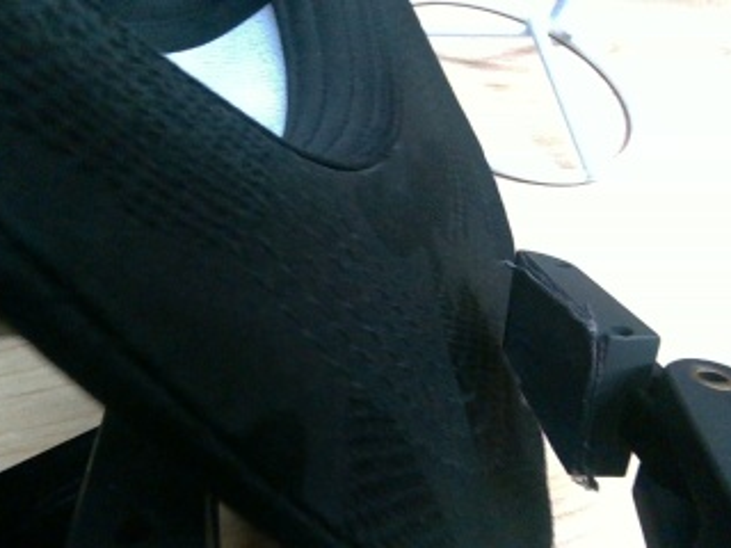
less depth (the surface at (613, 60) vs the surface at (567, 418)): The surface at (567, 418).
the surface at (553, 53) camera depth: 10 in.
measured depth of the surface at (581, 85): 10 in.
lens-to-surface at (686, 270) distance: 7 in.
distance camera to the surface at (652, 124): 9 in.
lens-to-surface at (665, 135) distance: 9 in.
